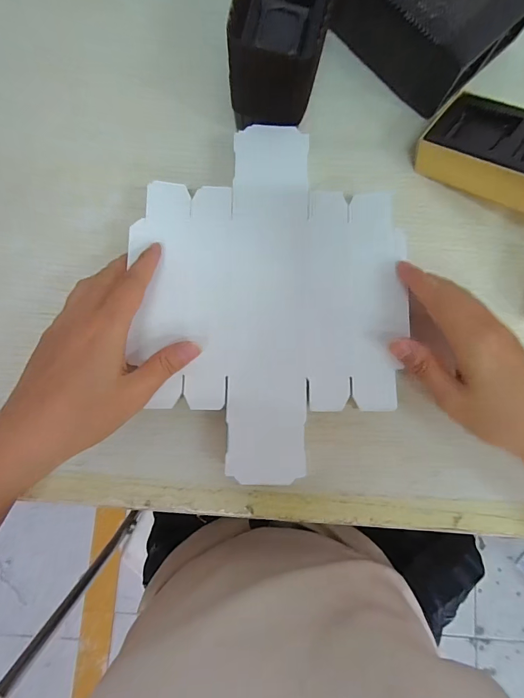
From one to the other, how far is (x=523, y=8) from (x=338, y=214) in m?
0.20

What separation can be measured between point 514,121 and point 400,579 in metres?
0.39

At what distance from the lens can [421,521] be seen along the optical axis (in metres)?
0.27

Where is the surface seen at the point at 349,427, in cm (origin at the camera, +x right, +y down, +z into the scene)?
(6.5, 5.9, 27.5)

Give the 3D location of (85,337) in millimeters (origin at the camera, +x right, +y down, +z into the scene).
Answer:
(-99, -6, 209)

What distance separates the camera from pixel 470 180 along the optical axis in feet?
0.91

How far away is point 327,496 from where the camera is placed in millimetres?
270

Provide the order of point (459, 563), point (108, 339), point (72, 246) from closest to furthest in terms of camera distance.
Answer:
point (108, 339), point (72, 246), point (459, 563)

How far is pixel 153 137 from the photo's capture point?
0.991 ft

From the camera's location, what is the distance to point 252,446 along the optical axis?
246 millimetres

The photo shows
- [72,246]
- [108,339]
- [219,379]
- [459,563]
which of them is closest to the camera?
[108,339]

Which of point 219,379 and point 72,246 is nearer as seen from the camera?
point 219,379

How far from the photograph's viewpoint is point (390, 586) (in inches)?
12.89

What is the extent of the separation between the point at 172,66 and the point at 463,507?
1.367ft

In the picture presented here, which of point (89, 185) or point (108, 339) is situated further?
point (89, 185)

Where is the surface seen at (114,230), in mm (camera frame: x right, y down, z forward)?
(-114, -92, 287)

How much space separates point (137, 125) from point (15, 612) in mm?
1196

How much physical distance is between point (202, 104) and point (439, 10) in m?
0.18

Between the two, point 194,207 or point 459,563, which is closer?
point 194,207

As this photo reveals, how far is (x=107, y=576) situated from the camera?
36.81 inches

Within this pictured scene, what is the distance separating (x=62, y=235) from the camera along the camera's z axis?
0.952ft

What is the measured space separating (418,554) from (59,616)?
0.40 metres

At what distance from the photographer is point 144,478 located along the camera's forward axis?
268mm
